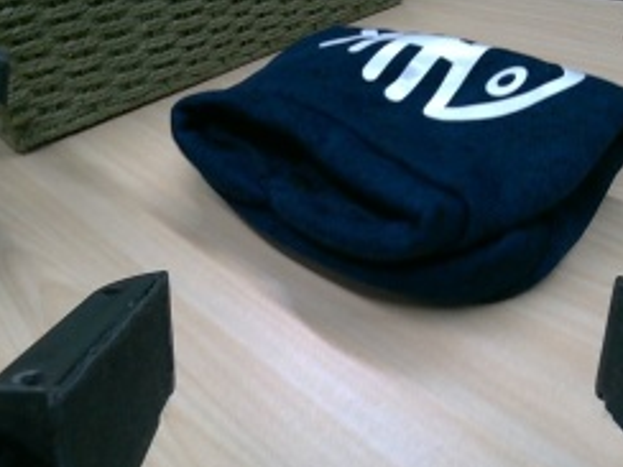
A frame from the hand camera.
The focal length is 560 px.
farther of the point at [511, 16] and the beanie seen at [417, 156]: The point at [511, 16].
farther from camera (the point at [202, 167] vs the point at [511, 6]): The point at [511, 6].
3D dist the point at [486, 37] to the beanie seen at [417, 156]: 27.7 centimeters.
